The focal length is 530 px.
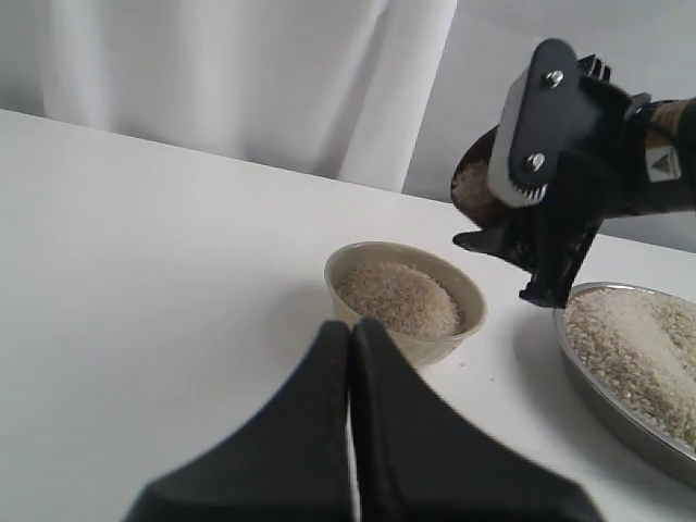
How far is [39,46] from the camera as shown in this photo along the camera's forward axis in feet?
2.057

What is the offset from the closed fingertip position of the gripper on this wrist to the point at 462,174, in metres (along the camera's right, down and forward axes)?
(0.066, -0.068, 0.192)

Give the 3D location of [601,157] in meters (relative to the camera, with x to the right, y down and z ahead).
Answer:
(0.119, -0.037, 0.251)

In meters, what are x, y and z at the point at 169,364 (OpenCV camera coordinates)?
(-0.118, 0.086, 0.360)

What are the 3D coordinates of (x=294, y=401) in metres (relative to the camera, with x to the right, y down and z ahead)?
(-0.008, 0.025, 0.081)

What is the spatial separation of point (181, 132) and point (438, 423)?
26.60 inches

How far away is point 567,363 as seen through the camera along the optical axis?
0.416 m

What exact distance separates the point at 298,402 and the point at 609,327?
16.80 inches

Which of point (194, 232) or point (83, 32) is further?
point (83, 32)

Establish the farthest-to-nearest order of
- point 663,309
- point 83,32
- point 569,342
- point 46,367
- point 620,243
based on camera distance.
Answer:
point 620,243
point 83,32
point 663,309
point 569,342
point 46,367

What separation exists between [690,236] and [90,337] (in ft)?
2.573

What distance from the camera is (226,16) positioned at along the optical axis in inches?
24.22

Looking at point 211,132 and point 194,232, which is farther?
point 211,132

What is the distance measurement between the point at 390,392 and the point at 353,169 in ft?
2.077

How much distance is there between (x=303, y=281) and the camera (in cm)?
48.0

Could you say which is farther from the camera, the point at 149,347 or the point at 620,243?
the point at 620,243

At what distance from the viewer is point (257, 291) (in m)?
0.451

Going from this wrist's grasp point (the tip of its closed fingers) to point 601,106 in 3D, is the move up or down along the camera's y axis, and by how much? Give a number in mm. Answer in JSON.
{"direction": "up", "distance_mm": 92}

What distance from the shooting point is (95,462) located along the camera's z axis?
293 millimetres

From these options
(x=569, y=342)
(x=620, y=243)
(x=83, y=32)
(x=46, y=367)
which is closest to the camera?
(x=46, y=367)

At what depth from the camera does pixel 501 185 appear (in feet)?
0.773

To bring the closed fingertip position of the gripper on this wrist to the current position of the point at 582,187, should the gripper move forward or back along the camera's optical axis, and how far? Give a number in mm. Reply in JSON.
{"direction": "forward", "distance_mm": 133}

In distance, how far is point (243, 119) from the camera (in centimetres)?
68.9

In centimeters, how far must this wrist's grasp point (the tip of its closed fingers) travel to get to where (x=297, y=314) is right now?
31.8

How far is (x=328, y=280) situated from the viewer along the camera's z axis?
1.292ft

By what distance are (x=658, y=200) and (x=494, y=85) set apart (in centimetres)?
44.0

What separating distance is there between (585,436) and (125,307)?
13.61 inches
